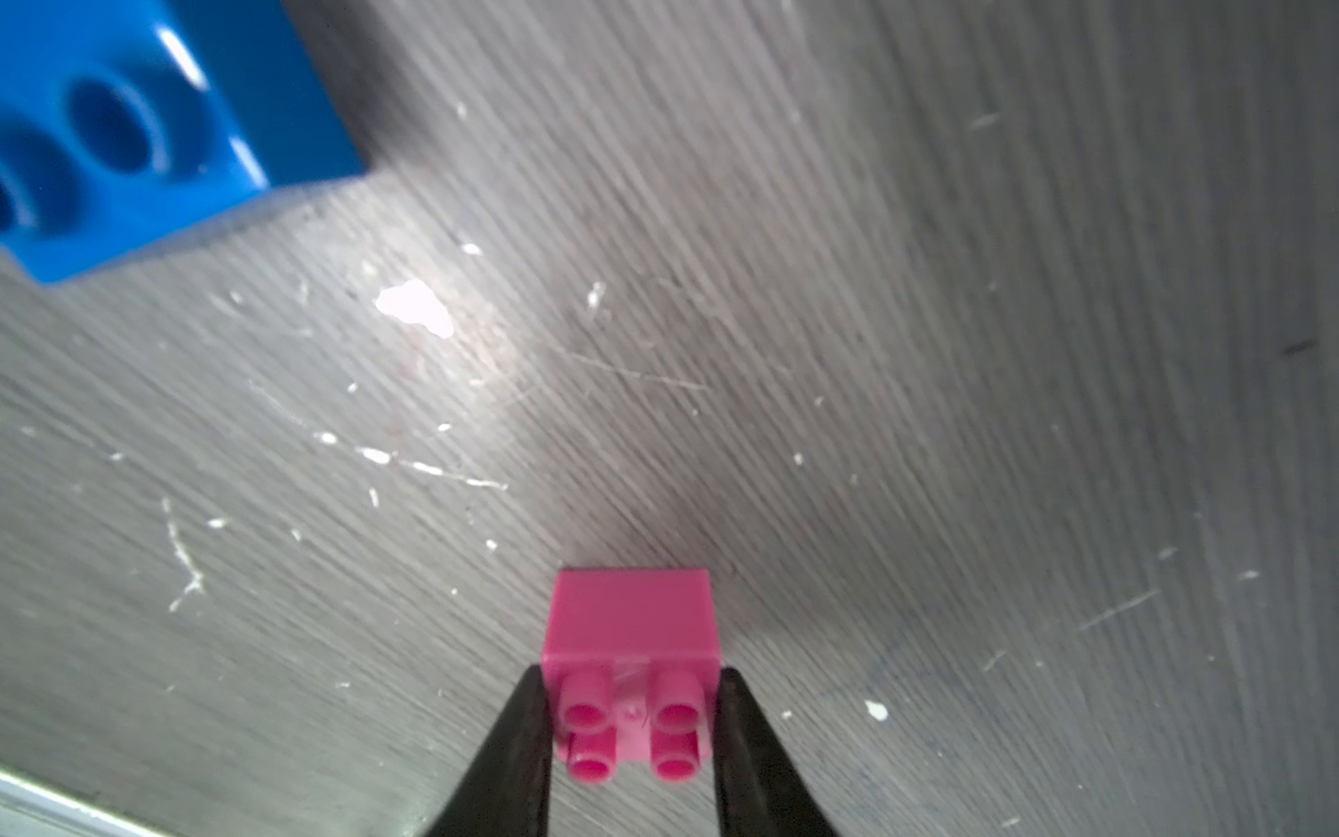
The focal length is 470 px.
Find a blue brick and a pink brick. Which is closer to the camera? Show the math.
Blue brick: at (164, 106), depth ≈ 4.5 cm
Pink brick: at (630, 640), depth ≈ 8.3 cm
Comparison: 4.5 < 8.3
Closer to the camera: blue brick
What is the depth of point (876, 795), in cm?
14.0
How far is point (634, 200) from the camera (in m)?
0.07
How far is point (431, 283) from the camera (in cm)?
7.0
